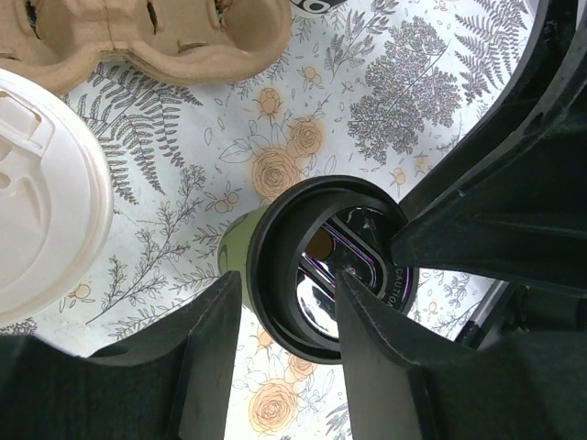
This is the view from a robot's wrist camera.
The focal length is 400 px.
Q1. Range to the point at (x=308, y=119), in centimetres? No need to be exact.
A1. About 31 centimetres from the camera.

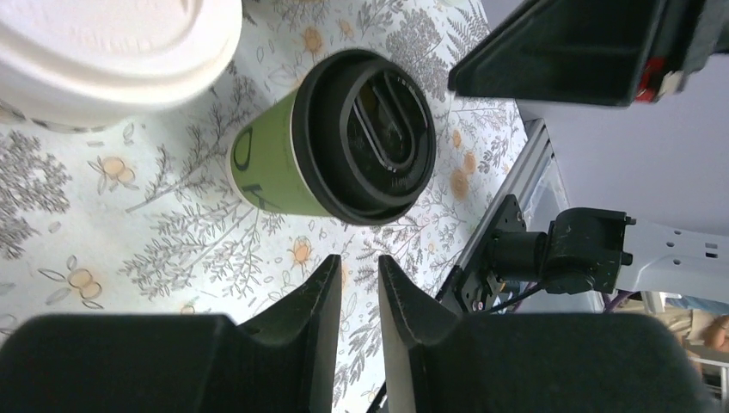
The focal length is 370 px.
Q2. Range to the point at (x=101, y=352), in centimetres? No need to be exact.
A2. About 3 centimetres from the camera.

